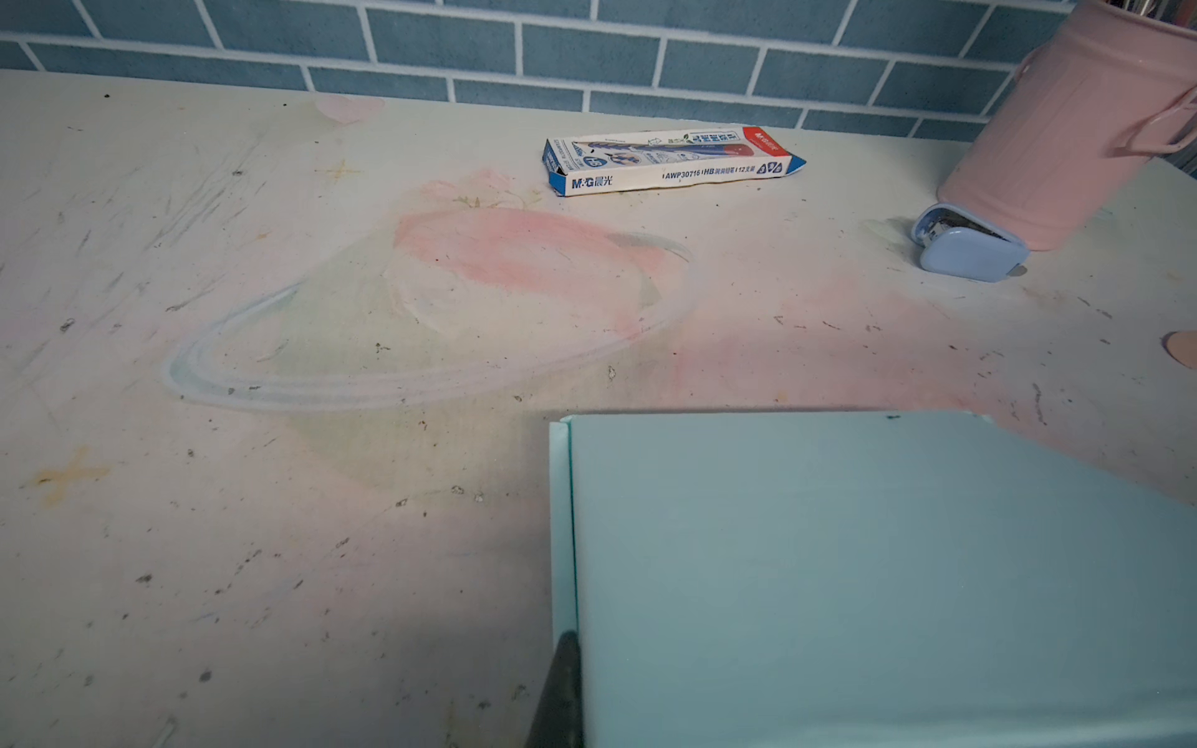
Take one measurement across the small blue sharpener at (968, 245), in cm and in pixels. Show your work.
Real size ≈ 3.9 cm
Endpoints: (963, 276), (975, 215)
Apparent size = sqrt((975 - 963)^2 + (276 - 215)^2) = 62 px
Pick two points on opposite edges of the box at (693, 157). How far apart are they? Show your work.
Real size ≈ 19.0 cm
Endpoints: (546, 168), (787, 151)
Apparent size = sqrt((787 - 546)^2 + (168 - 151)^2) = 242 px
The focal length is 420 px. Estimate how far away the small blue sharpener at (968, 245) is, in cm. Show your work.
Depth = focal length * real size / apparent size = 420 * 3.9 / 62 = 26.4 cm
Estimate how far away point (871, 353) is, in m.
0.234
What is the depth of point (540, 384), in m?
0.201
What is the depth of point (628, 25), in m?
0.363
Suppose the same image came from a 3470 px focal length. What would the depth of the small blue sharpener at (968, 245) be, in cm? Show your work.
Depth = focal length * real size / apparent size = 3470 * 3.9 / 62 = 218.3 cm
